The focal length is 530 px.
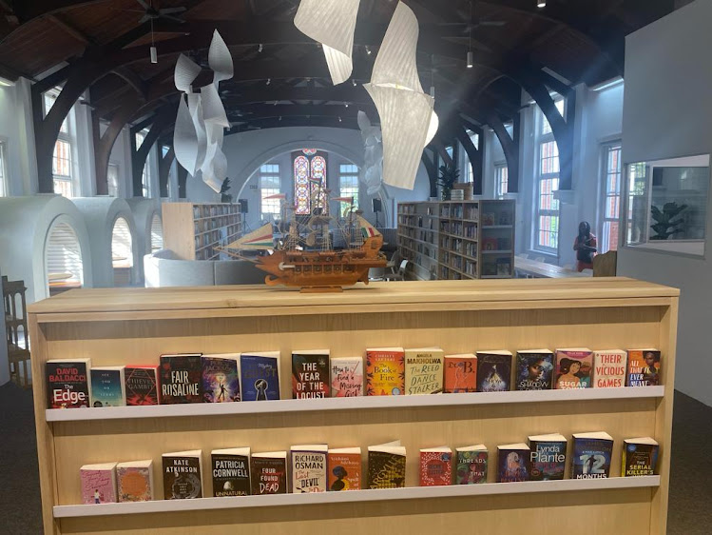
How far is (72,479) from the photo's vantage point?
6.92ft

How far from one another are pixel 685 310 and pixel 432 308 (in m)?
4.11

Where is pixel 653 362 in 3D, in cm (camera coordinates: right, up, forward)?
(123, -39, 220)

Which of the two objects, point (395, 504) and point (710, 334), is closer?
point (395, 504)

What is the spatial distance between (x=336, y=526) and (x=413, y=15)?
2.10 metres

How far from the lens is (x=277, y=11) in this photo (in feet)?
33.5

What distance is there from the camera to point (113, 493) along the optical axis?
2071mm

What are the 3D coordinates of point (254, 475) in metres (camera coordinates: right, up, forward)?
(-0.40, -0.81, 2.09)

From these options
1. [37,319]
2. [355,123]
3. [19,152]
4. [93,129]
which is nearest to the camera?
[37,319]

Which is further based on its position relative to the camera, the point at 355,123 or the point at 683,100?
the point at 355,123

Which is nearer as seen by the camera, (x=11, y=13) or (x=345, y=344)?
(x=345, y=344)

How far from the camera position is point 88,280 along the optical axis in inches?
334

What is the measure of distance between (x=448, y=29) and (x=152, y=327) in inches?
325

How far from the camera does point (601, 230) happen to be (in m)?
9.35

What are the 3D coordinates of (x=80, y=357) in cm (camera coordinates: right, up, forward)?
(-108, -35, 210)

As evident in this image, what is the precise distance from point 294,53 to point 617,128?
8678 millimetres

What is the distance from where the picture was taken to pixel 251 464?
2.09 m

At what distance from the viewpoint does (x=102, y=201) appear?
9.60 m

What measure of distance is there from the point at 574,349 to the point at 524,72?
902 centimetres

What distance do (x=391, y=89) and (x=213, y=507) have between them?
180 centimetres

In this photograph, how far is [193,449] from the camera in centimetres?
212

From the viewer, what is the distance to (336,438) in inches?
85.0

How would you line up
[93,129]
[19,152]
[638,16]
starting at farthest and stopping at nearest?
[93,129] > [19,152] > [638,16]
